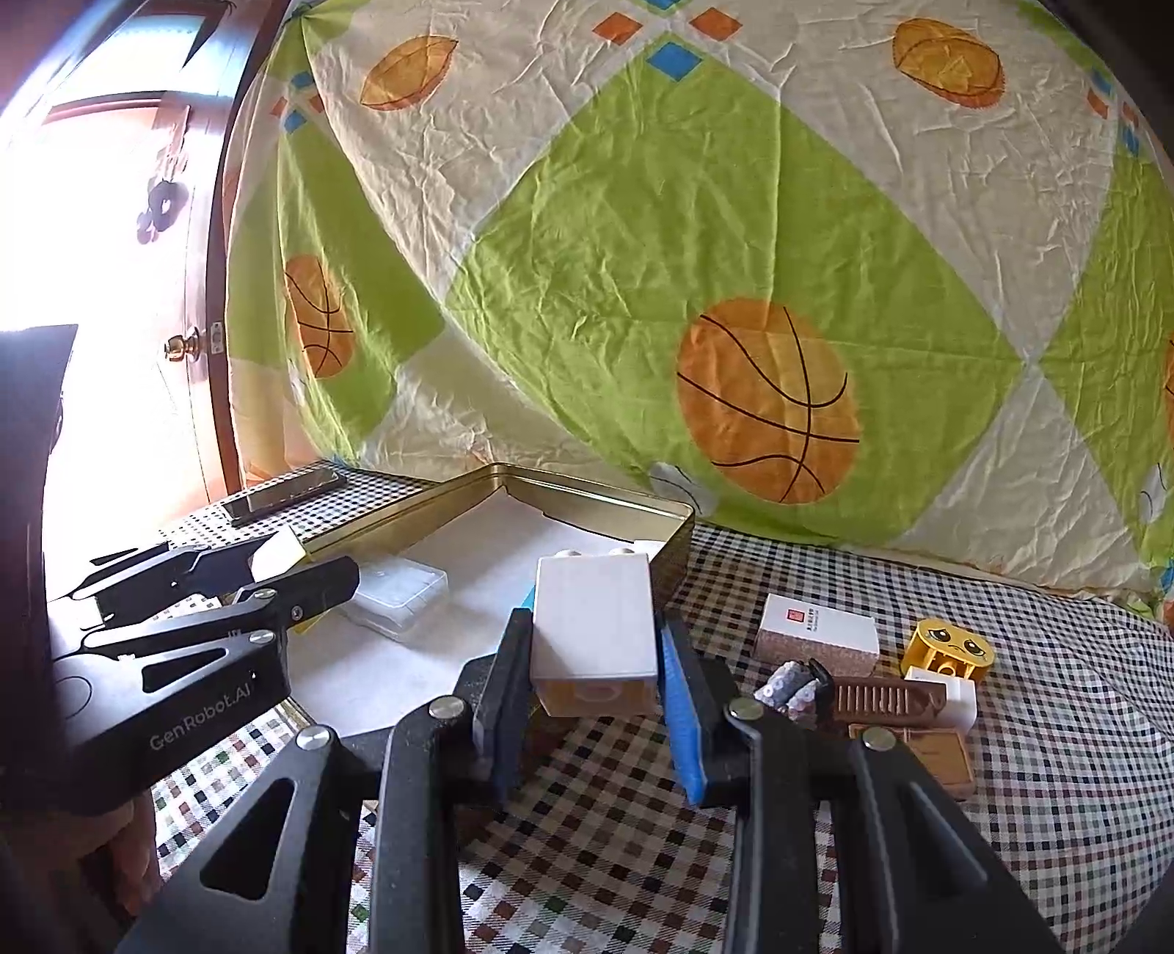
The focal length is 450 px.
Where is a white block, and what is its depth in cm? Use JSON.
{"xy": [593, 657], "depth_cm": 10.7}
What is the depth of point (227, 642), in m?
0.083
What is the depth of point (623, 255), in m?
0.324
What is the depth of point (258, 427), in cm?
55.0
